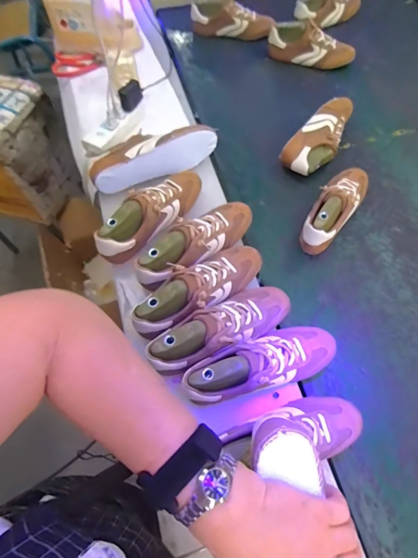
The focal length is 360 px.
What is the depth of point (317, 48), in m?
0.93
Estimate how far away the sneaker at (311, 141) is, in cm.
82.1
